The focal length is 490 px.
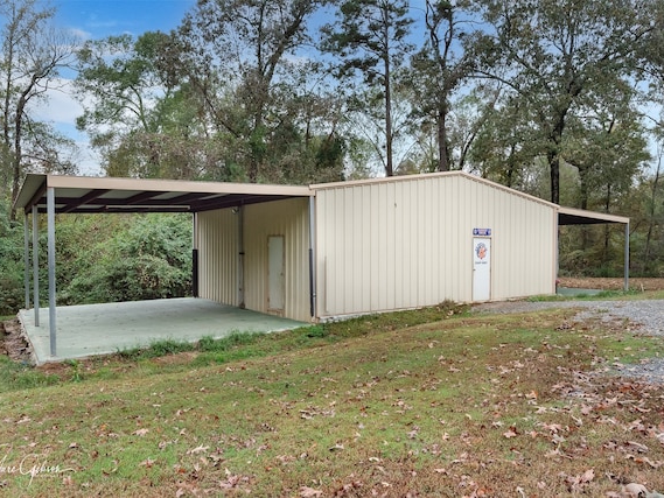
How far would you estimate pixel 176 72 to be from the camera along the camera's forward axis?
2140cm

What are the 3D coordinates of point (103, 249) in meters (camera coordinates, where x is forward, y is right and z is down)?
(14.74, -6.81, 0.00)

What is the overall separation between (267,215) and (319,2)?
15.2 m

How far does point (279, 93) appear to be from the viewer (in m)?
20.8

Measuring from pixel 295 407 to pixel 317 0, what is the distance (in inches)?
843

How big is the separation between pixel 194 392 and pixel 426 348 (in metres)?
2.86

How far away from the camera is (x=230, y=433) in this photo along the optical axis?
370 centimetres

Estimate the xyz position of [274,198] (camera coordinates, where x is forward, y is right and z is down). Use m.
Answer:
(10.10, -1.17, -1.03)

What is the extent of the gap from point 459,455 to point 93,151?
22460mm

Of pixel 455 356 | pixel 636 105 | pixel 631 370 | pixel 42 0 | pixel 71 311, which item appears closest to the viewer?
pixel 631 370

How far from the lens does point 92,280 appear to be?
548 inches

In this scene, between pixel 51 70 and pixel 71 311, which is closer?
pixel 71 311

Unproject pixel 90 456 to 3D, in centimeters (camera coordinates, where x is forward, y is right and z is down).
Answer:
(332, -162, 139)

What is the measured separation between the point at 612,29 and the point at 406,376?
1960 cm

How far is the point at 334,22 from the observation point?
73.3ft

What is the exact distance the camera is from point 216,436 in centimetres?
363

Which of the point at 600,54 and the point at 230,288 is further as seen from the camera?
the point at 600,54

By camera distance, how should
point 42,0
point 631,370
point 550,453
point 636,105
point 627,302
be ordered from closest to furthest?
1. point 550,453
2. point 631,370
3. point 627,302
4. point 42,0
5. point 636,105

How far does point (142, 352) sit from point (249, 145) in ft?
45.5

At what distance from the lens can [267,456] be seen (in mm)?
3219

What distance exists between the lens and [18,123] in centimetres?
1700

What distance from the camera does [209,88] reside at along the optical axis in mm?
21287

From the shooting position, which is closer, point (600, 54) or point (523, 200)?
point (523, 200)
